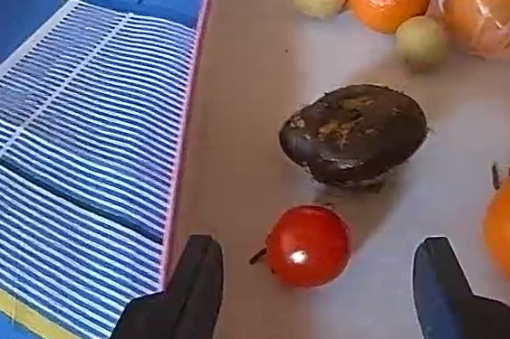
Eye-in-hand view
### Would the dark brown fruit at column 357, row 132 be cut away before the middle if you cropped the photo bit by bit from its left side?
no

### Poking the dark brown fruit at column 357, row 132 so it moves toward the image's vertical centre line: left or right side?
right

